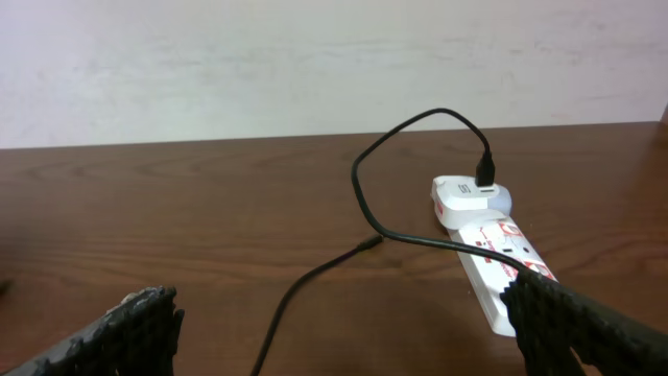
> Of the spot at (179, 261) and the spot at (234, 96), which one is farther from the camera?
the spot at (234, 96)
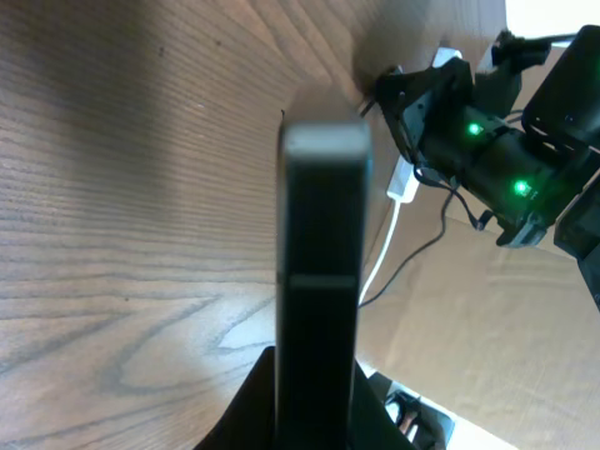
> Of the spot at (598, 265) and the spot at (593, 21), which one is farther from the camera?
the spot at (593, 21)
